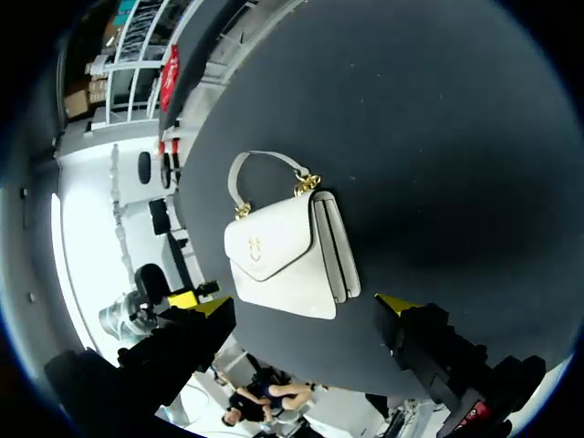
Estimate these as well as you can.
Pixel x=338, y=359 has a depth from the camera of twenty-seven centimetres.
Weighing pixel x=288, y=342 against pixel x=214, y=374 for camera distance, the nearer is pixel x=288, y=342.
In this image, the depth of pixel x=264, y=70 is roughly twenty-four centimetres.
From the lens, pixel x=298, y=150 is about twenty-three centimetres away.
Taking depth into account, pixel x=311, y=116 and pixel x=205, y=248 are forty-nine centimetres apart.
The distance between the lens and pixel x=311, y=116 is twenty-one centimetres.
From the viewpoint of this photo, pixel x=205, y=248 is fifty-three centimetres away.
